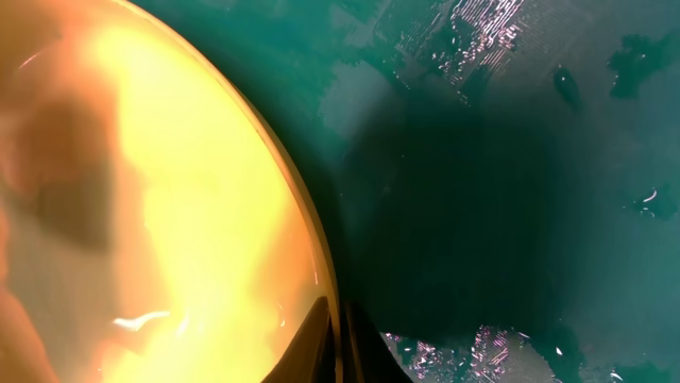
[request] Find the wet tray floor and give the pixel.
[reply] x=510, y=160
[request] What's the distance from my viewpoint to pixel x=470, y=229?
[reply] approximately 8.6 centimetres
